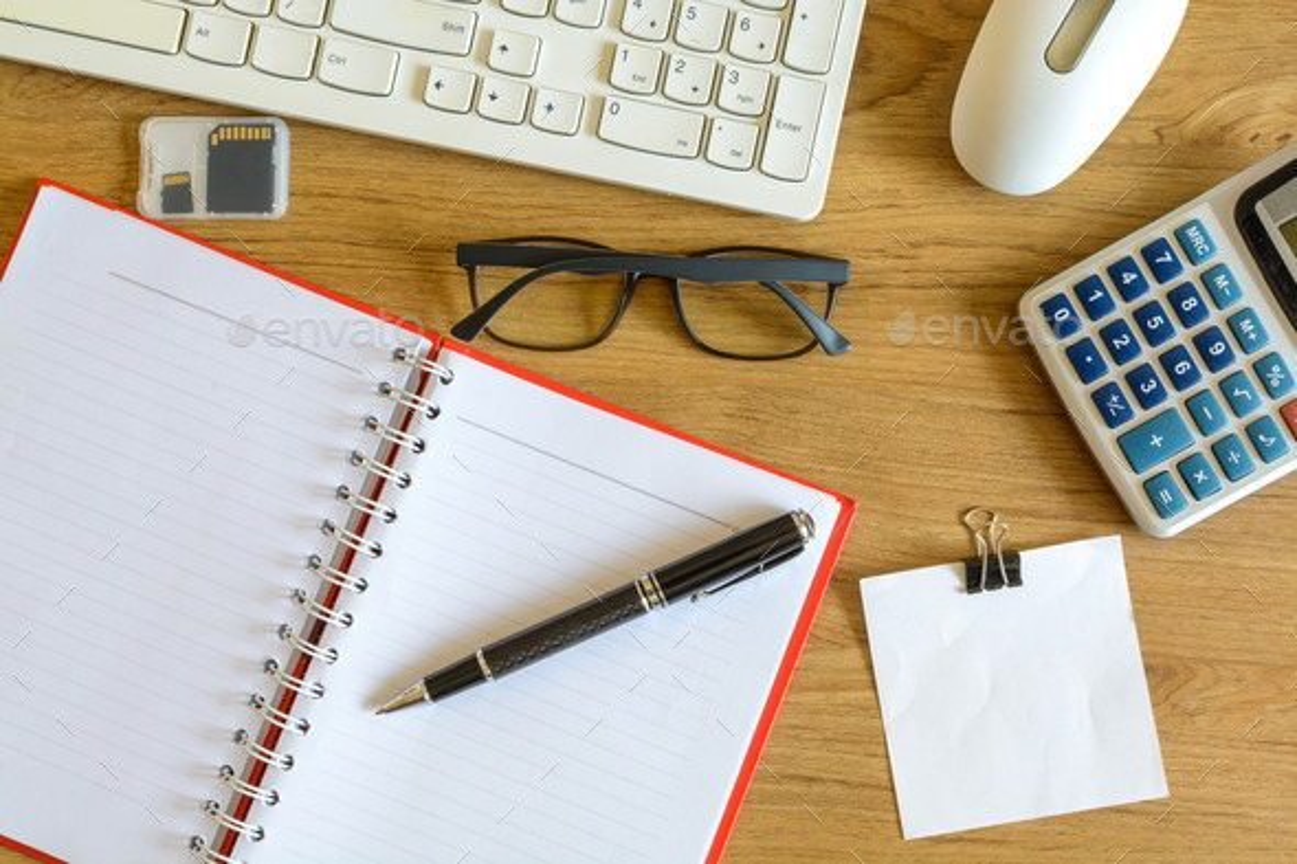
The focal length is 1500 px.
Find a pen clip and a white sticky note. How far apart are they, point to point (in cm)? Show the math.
Pen clip: pixel (748, 574), depth ≈ 49.1 cm
White sticky note: pixel (1012, 691), depth ≈ 50.0 cm
Gap in the image plane ≈ 9.7 cm
Depth gap = 50.0 − 49.1 = 0.9 cm
Straight-line distance = √(gap in the image plane² + depth gap²) = √(9.7² + 0.9²) = 9.7 cm
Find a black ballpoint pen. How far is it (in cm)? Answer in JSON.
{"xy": [625, 607], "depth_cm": 48.7}
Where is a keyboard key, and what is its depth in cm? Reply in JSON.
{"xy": [651, 128], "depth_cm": 49.4}
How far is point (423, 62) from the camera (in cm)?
49.6
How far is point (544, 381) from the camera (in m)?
0.50
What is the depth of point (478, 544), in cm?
49.7
